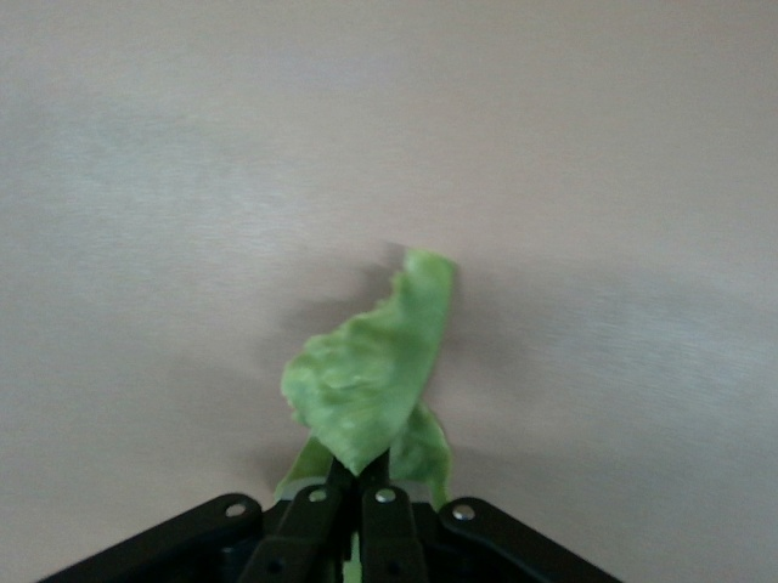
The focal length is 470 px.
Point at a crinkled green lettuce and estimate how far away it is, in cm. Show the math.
Location: (355, 381)
Opposite edges: (283, 373), (428, 377)
Size in pixels = √((428 − 283)² + (377 − 373)²) = 145 px
Real size ≈ 4.4 cm
Distance from the camera = focal length × real size / size in pixels = 470 × 4.4 / 145 = 14.3 cm
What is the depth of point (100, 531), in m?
0.165
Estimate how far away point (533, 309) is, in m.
0.159
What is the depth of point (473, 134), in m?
0.155
